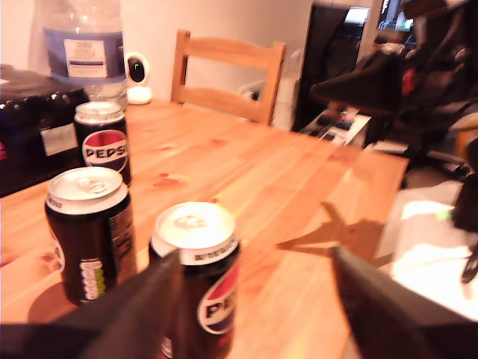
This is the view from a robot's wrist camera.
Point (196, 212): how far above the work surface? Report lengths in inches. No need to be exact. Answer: 5 inches
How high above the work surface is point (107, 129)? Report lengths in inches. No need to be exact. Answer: 4 inches
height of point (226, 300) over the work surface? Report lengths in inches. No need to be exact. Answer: 3 inches
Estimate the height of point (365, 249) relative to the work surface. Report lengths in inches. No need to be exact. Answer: 0 inches
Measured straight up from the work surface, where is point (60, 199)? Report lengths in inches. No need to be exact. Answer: 5 inches
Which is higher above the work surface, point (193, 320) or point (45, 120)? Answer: Point (45, 120)
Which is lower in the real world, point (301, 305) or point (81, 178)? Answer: Point (301, 305)
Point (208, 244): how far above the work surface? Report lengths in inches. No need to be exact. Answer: 5 inches
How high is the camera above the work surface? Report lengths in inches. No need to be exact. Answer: 10 inches
